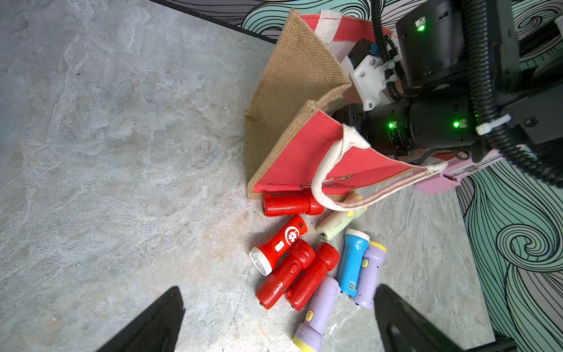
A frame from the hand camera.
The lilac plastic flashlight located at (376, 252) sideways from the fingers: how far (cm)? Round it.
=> Right: 20 cm.
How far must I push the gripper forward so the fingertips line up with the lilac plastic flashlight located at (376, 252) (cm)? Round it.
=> Roughly 24 cm.
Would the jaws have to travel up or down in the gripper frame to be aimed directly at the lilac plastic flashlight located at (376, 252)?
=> Down.
